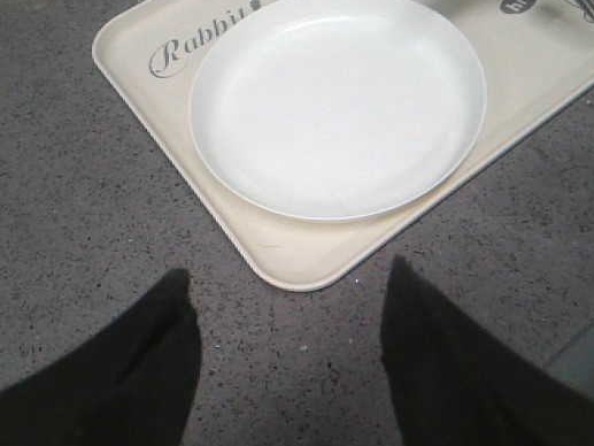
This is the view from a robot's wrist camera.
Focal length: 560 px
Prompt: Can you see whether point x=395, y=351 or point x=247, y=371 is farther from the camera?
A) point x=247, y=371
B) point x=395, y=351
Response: A) point x=247, y=371

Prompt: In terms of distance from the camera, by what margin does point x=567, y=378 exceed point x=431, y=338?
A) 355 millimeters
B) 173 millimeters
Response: B) 173 millimeters

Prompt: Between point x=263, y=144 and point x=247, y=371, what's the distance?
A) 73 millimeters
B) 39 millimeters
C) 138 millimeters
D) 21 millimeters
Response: C) 138 millimeters

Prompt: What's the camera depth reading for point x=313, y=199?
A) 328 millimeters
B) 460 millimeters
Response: A) 328 millimeters

